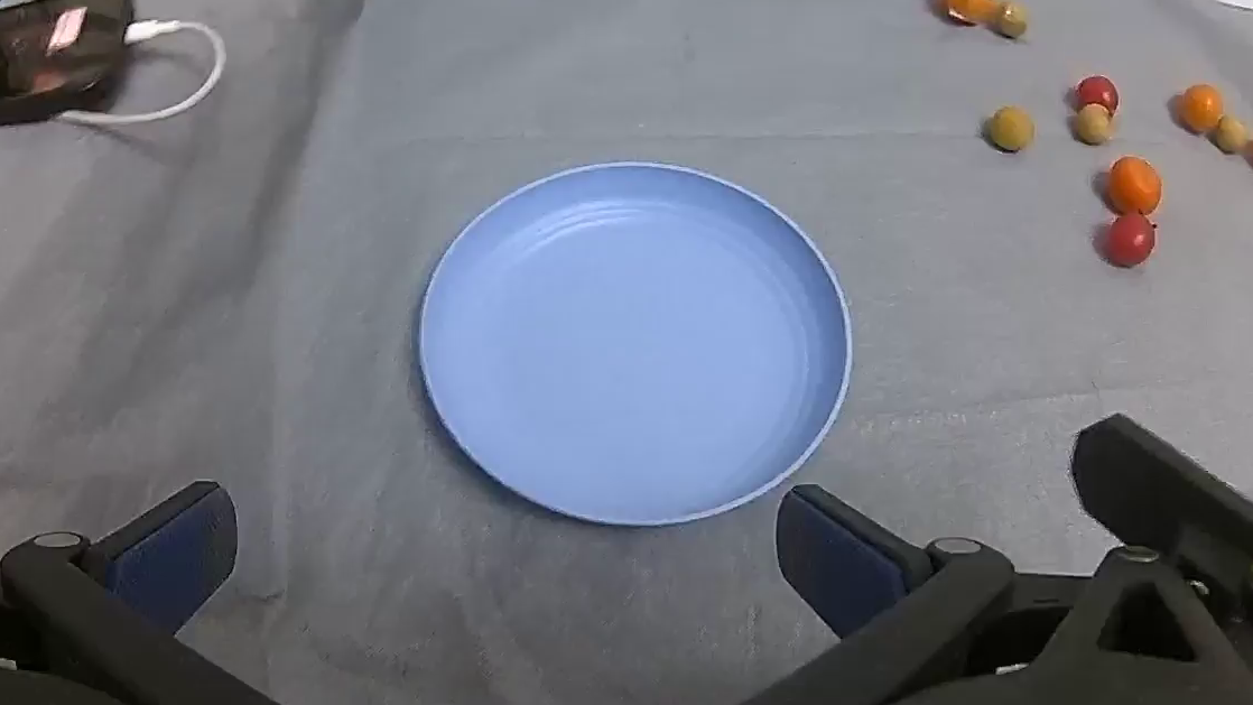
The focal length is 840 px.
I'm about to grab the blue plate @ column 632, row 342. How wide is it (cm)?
It's about 19.7 cm across.
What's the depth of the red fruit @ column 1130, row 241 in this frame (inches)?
About 14.8 in.
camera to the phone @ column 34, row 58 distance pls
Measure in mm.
Looks like 306 mm.
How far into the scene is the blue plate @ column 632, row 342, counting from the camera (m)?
It's 0.389 m away.
